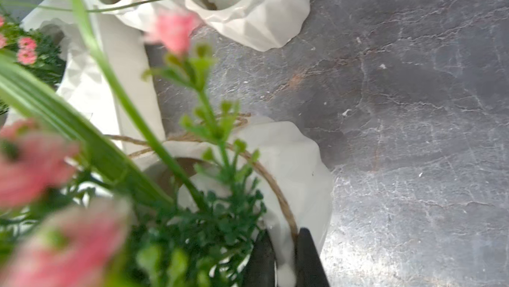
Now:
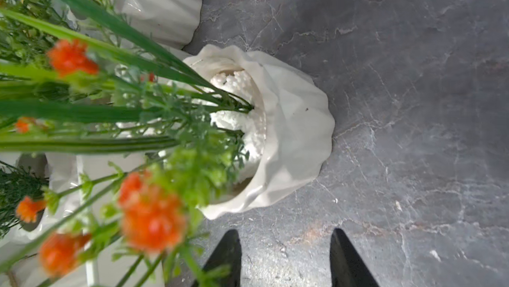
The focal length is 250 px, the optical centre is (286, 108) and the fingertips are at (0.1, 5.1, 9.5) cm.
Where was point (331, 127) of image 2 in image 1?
out of view
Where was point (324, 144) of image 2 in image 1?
[303, 4]
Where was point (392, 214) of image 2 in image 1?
[355, 47]
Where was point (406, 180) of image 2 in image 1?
[363, 21]
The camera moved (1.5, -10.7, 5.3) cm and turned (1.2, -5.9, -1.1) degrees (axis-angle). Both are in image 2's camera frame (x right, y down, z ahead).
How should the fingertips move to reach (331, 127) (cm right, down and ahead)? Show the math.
In image 1: out of view, so can't triangulate
Depth ≈ 17.5 cm
Right of the camera = (x − centre x) × depth / focal length = (331 − 286) × 17.5 / 250 = 3.1 cm
Down from the camera = (y − centre y) × depth / focal length = (127 − 108) × 17.5 / 250 = 1.3 cm
Offset = (right, down, depth) − fingertips = (3.1, 1.3, 17.5) − (0.1, 5.1, 9.5) = (3.0, -3.8, 8.0) cm
Would the fingertips close on that exact spot? no
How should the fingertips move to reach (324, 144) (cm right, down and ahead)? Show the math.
In image 1: (303, 4)
Lens distortion: small, but non-square pixels can throw off triangulation
Depth ≈ 16.9 cm
Right of the camera ≈ 2.5 cm
Down from the camera ≈ 2.3 cm
Offset = (right, down, depth) − fingertips = (2.5, 2.3, 16.9) − (0.1, 5.1, 9.5) = (2.4, -2.8, 7.4) cm
Would the fingertips close on that exact spot? no
